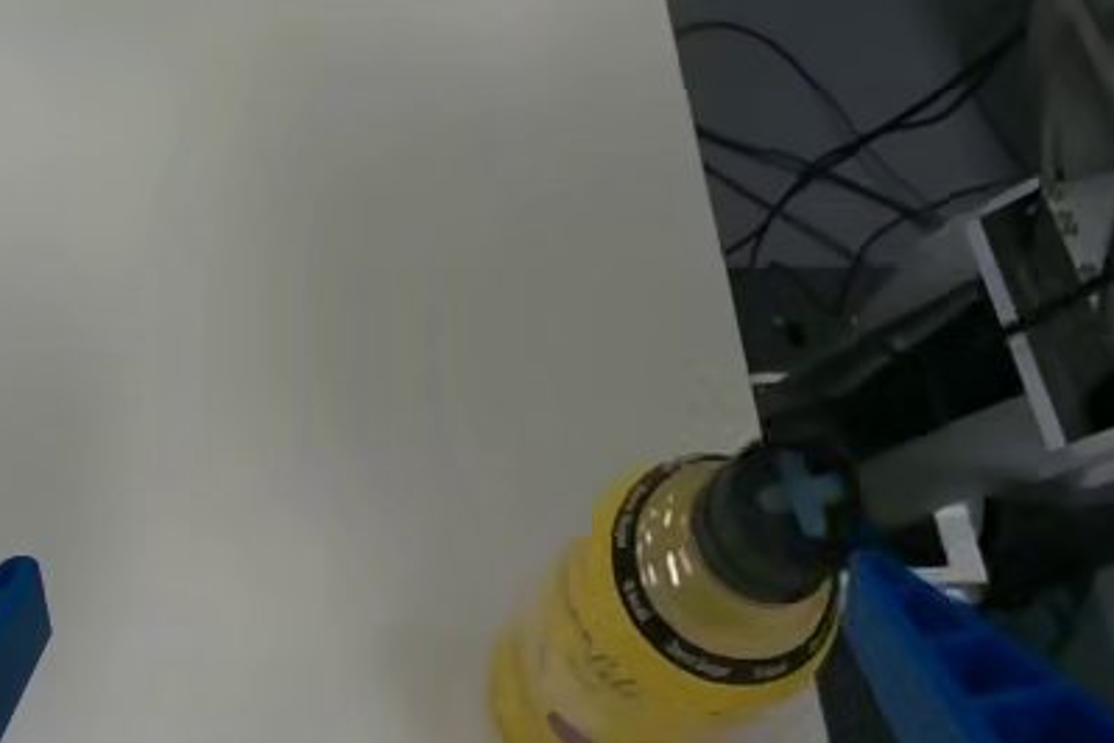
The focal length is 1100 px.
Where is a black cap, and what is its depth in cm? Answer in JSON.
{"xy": [766, 526], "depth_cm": 21.5}
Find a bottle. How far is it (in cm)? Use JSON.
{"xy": [679, 607], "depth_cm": 23.9}
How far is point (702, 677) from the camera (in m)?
0.241
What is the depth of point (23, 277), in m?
0.458
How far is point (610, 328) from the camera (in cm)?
48.0
